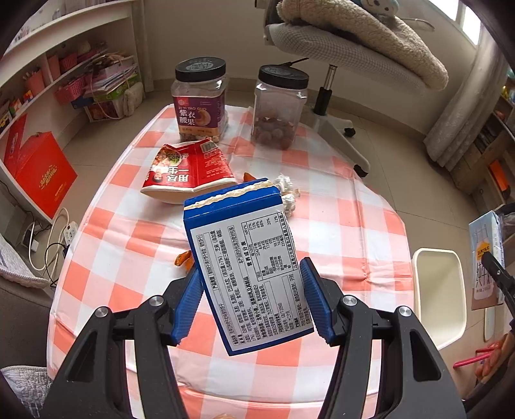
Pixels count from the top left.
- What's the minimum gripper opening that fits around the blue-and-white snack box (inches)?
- 2.1 inches
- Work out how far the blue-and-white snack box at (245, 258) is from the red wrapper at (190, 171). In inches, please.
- 9.4 inches
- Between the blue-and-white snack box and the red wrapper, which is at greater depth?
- the red wrapper
